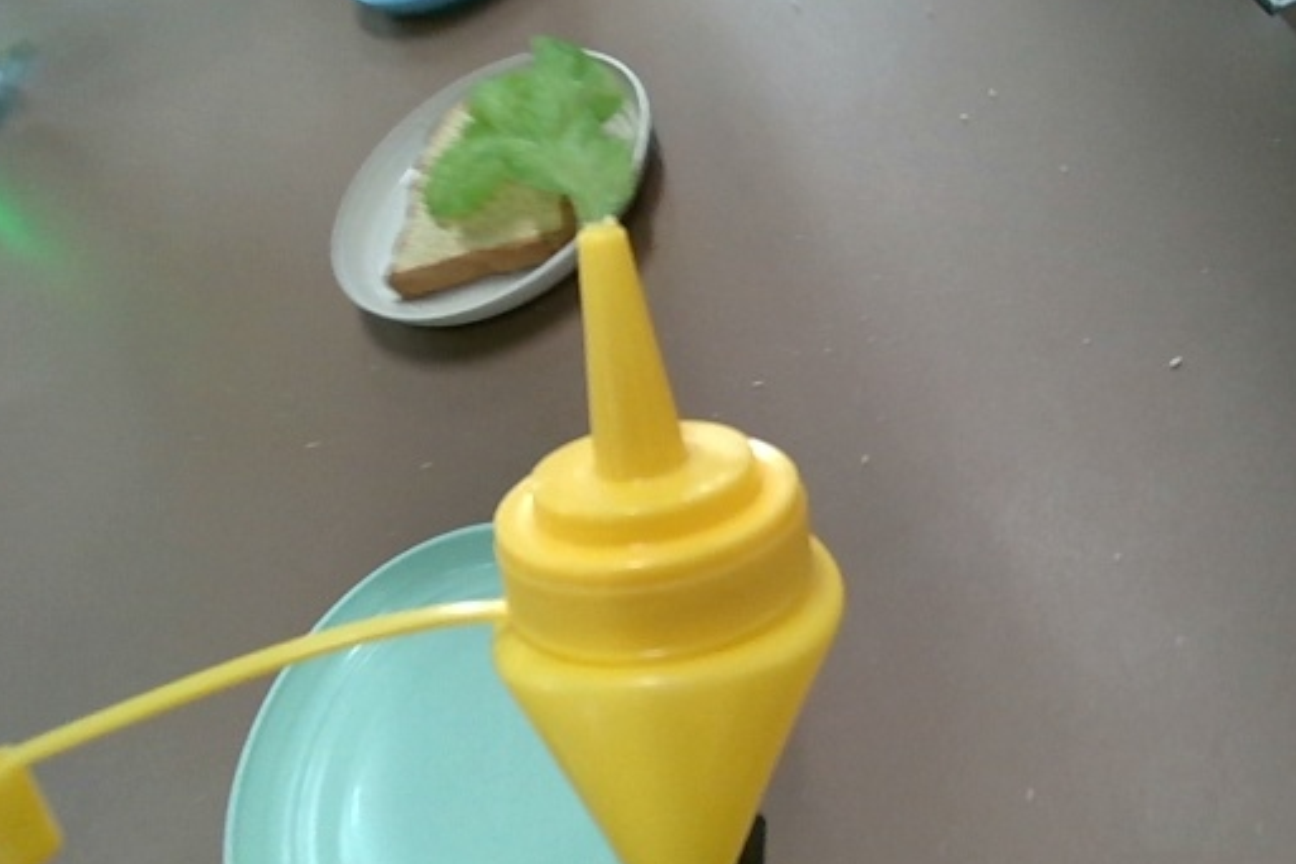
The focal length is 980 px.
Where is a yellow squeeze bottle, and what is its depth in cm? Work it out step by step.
Pixel: (670, 582)
Endpoints: (501, 628), (797, 711)
Size in pixels = √((797 − 501)² + (711 − 628)²) = 307 px
True size ≈ 3.8 cm
Depth = focal length × true size / size in pixels = 980 × 3.8 / 307 = 12.1 cm
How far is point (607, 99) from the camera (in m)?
0.51
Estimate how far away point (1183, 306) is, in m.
0.39
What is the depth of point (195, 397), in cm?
57.7
